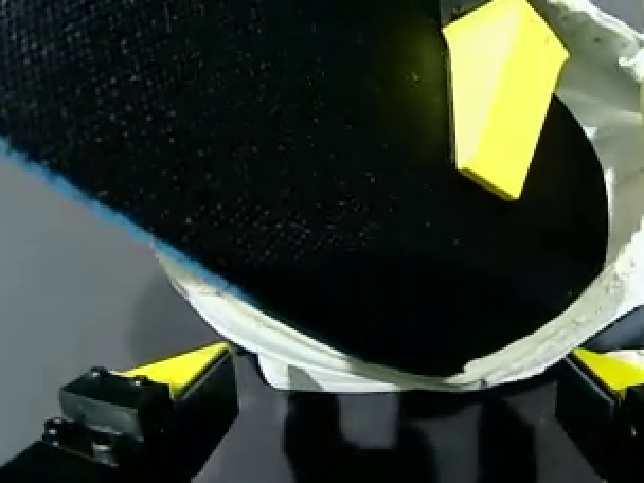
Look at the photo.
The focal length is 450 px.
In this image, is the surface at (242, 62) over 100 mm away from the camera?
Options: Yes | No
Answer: No
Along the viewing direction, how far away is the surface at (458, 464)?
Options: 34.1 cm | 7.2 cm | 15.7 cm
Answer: 15.7 cm
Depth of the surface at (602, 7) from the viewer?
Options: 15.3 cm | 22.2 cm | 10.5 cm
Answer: 22.2 cm
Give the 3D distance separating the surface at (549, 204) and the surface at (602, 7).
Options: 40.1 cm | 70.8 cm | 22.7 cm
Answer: 22.7 cm
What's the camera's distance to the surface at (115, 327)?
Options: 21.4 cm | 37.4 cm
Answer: 21.4 cm
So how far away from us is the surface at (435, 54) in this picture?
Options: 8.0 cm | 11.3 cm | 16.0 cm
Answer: 8.0 cm
